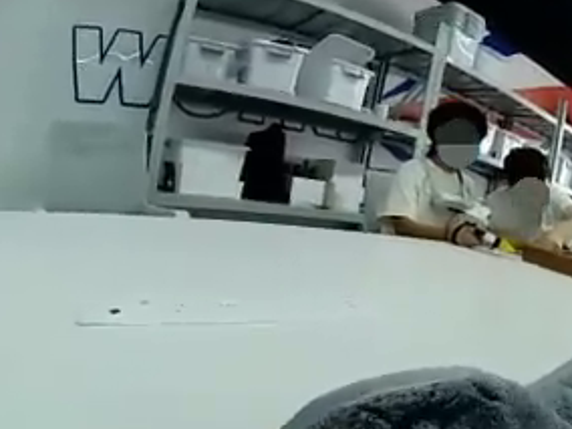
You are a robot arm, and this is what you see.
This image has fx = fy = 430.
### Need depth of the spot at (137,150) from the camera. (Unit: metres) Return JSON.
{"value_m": 1.89}

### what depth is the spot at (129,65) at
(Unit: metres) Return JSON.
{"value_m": 2.39}

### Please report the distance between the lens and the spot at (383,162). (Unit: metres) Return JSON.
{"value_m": 3.14}

